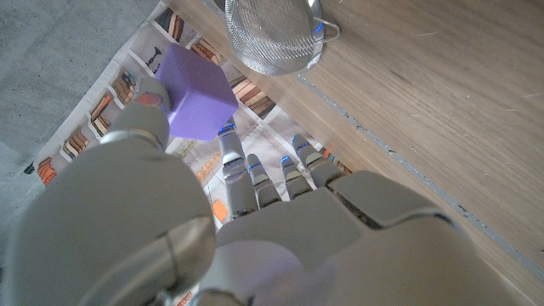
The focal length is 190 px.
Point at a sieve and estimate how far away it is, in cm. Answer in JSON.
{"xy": [272, 34], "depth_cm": 20.3}
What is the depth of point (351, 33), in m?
0.182
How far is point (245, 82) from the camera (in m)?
0.643
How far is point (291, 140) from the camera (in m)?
0.590
